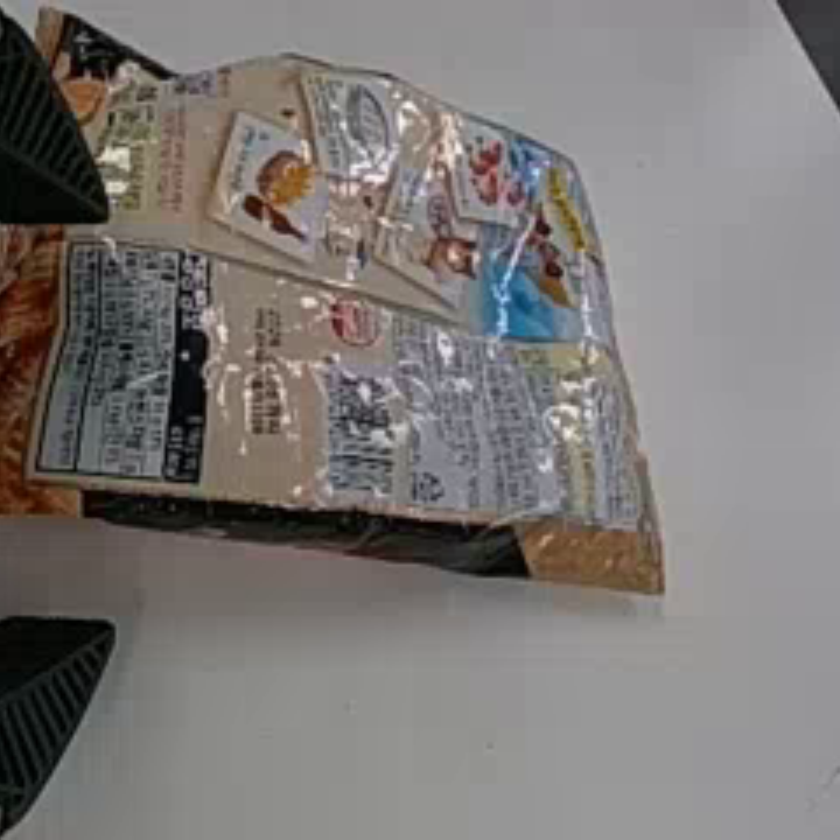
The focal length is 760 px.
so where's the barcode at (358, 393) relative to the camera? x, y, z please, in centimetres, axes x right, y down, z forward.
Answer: (-0.6, -0.6, 20.1)
